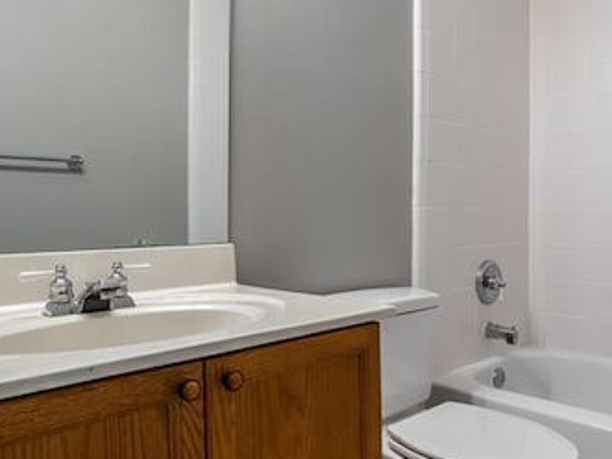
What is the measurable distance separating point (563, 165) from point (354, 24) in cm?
110

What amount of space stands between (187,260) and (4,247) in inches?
13.9

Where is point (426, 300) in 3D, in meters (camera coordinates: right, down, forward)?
(0.35, 0.20, 1.55)

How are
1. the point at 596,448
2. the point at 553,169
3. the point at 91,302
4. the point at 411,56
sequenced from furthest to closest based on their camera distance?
1. the point at 553,169
2. the point at 411,56
3. the point at 596,448
4. the point at 91,302

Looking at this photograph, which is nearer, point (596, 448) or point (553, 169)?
point (596, 448)

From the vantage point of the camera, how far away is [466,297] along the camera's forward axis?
197cm

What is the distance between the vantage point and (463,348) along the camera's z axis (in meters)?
1.96

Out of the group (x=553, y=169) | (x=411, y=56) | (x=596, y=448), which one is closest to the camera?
(x=596, y=448)

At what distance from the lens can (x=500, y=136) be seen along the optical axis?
212 cm

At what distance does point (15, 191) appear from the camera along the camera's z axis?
3.93 ft

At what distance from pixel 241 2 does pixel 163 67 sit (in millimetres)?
271

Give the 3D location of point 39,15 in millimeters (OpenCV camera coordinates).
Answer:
(-518, -431, 1217)

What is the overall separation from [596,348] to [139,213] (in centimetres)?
177

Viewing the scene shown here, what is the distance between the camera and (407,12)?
5.94 ft

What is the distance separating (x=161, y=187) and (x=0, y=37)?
1.36ft

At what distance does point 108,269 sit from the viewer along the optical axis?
1.26 meters

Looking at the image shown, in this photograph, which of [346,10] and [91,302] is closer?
[91,302]

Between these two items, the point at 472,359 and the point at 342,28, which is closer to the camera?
the point at 342,28

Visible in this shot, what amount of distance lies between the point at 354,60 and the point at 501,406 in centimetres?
115

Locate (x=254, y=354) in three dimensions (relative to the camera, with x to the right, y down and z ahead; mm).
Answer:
(-69, 184, 861)

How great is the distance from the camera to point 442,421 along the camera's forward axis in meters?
1.41

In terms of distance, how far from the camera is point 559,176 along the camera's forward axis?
7.17 feet

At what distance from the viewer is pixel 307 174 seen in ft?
5.25
